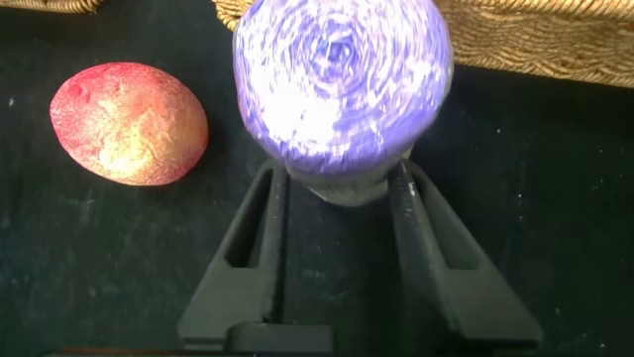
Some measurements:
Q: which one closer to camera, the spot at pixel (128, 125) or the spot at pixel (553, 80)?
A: The spot at pixel (128, 125).
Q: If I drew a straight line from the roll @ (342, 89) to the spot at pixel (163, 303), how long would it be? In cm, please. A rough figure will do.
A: ~19 cm.
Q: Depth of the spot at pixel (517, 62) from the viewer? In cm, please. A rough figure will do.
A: ~18 cm.
